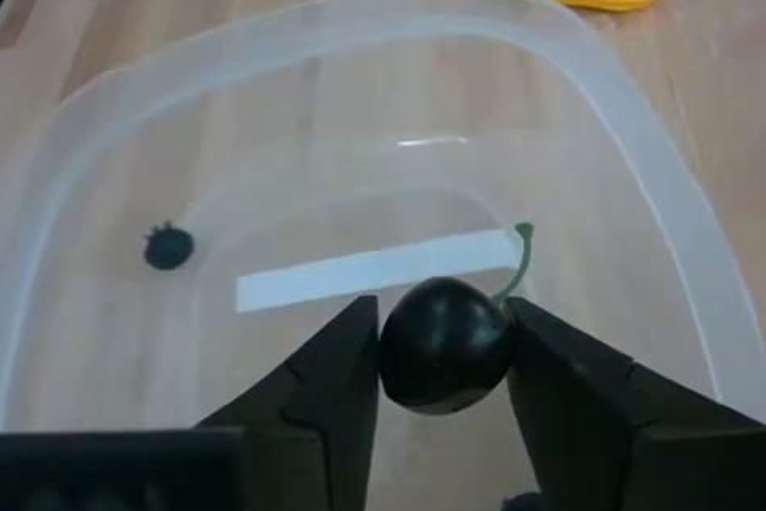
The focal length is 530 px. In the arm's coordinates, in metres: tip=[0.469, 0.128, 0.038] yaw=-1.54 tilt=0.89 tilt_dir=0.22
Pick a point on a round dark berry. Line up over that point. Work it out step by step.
Round dark berry: pixel (445, 344)
Spot straight below the gripper: (454, 318)
Offset right in the image ~ 0.000 m
Offset up in the image ~ -0.009 m
Image right, in the arm's axes = (cos(yaw), sin(yaw)) = (cos(-1.54), sin(-1.54)) = (0.031, -1.000)
Image up, in the arm's axes = (-sin(yaw), cos(yaw)) = (1.000, 0.031)
Move = offset right * image right + offset up * image up = 0.000 * (0.031, -1.000) + (-0.009) * (1.000, 0.031) = (-0.009, 0.000) m
Goal = tip + move = (0.469, 0.128) + (-0.009, 0.000) = (0.460, 0.128) m
Distance to move = sqrt((-0.009)**2 + 0.000**2) = 0.009 m
Lined up to begin with (within 0.02 m)? 0.009 < 0.02, so yes
